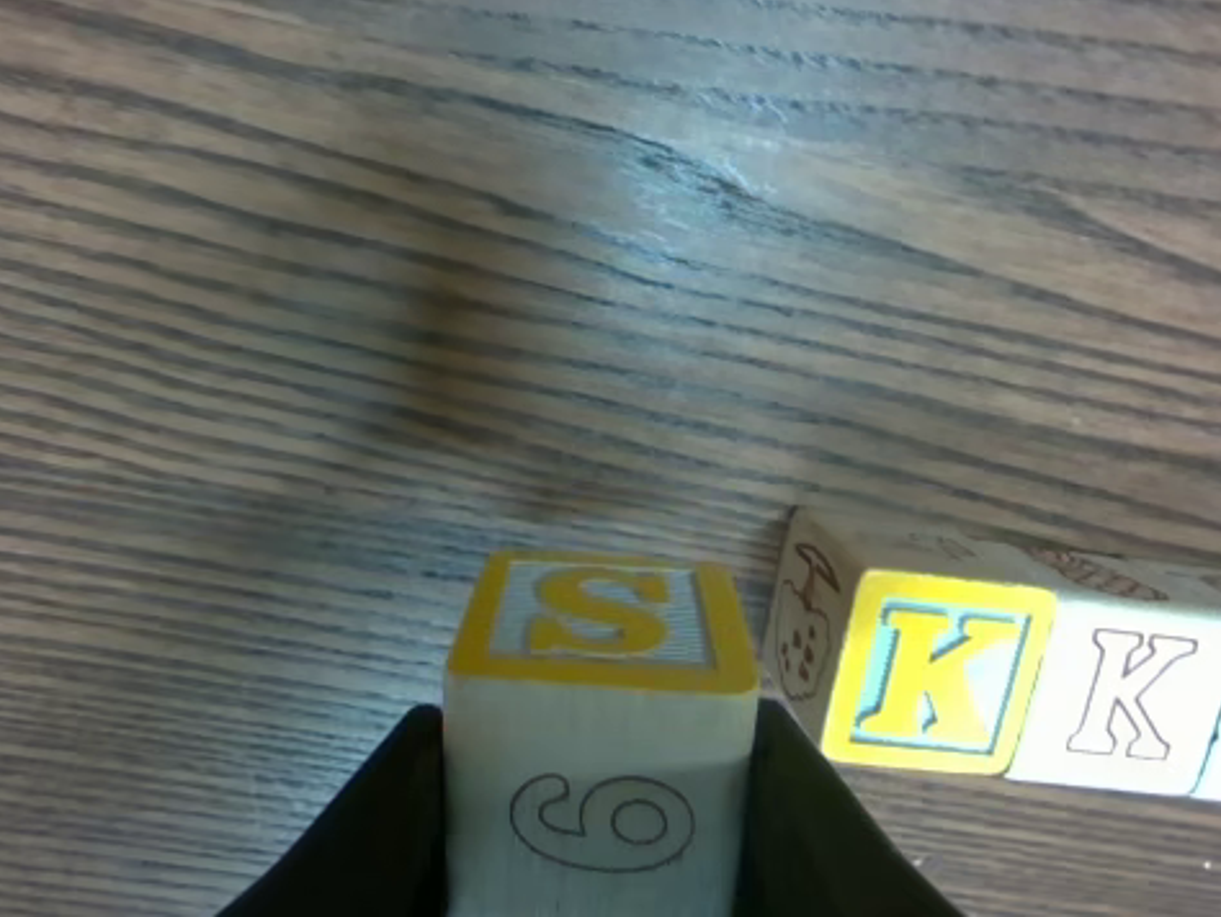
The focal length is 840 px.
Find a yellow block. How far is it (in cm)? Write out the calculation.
Position in the image: (586, 619)
Edges: (468, 610), (745, 631)
Span in pixels = √((745 - 468)² + (631 - 610)²) = 278 px
True span ≈ 3.0 cm
Distance = focal length · true span / span in pixels = 840 · 3.0 / 278 = 9.1 cm
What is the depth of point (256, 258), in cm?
12.9
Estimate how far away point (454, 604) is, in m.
0.143
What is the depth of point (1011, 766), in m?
0.122
